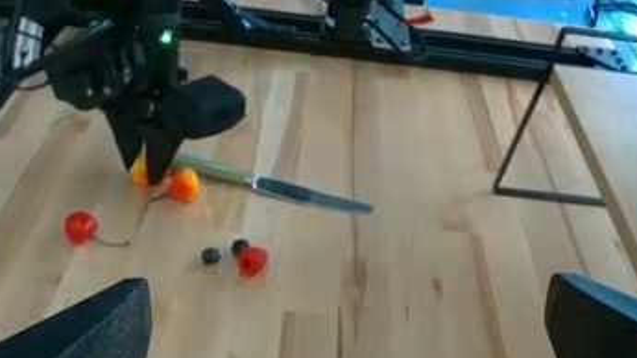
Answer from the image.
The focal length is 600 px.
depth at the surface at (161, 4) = 462 mm
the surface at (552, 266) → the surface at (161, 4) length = 399 mm
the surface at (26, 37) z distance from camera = 427 mm
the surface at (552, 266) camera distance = 539 mm
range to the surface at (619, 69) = 802 mm
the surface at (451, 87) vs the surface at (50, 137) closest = the surface at (50, 137)
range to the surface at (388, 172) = 614 mm
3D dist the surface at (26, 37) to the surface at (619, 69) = 712 mm
